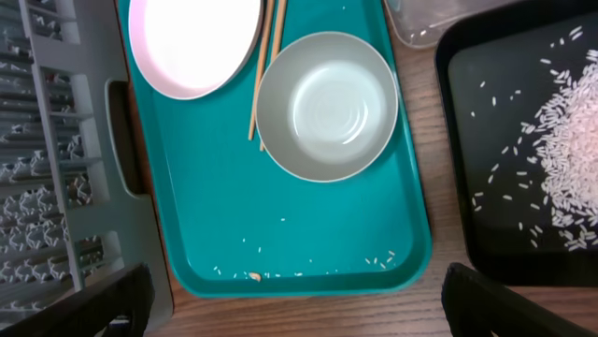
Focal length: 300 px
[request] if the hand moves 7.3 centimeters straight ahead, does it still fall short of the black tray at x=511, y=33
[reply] Yes
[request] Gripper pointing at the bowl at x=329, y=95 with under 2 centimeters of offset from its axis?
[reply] No
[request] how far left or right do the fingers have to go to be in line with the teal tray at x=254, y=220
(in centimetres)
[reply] 4.7 centimeters to the left
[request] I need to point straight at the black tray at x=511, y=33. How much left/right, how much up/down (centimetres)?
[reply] 15.9 centimeters to the right, 6.9 centimeters up
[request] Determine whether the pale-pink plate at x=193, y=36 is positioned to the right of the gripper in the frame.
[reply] No
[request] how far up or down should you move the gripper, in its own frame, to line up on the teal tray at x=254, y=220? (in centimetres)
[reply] 12.0 centimeters down
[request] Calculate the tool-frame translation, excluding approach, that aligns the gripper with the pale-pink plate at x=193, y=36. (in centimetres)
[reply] 12.0 centimeters to the left, 6.3 centimeters up
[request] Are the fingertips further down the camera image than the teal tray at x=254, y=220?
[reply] Yes
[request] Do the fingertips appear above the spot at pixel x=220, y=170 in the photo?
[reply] No
